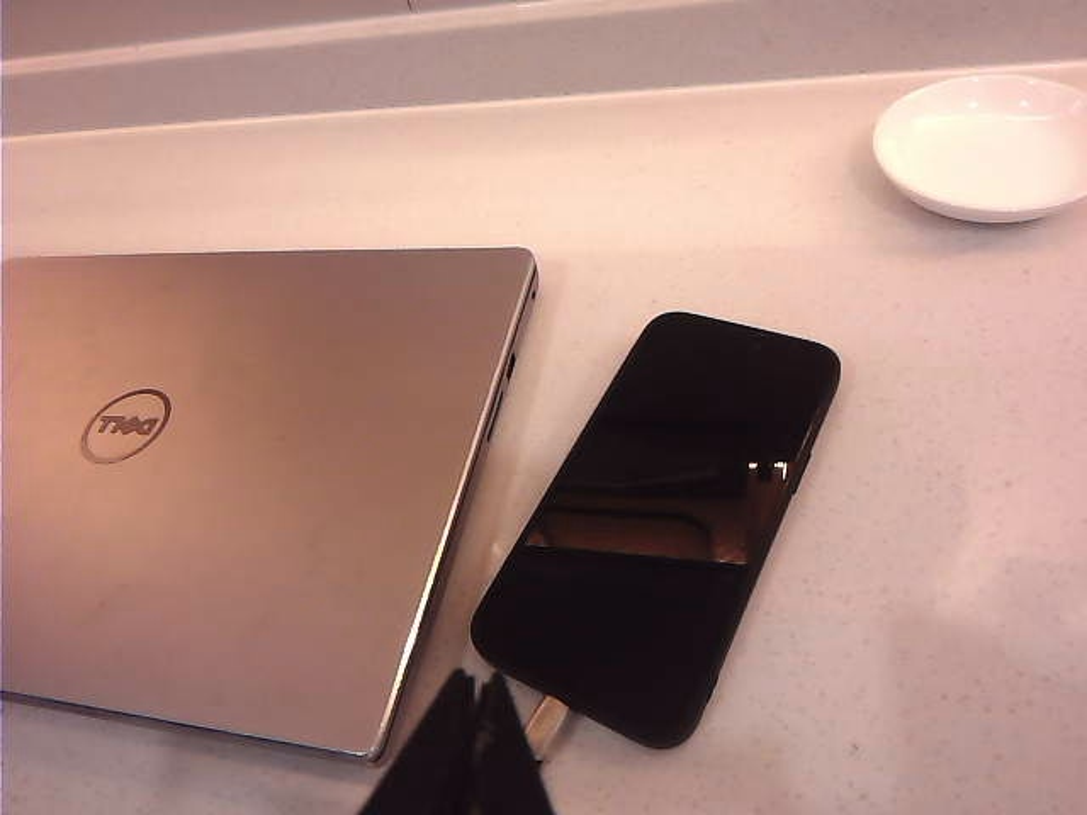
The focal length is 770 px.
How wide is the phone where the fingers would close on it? 7.9 centimetres
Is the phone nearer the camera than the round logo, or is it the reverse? the phone
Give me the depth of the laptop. 31.8 centimetres
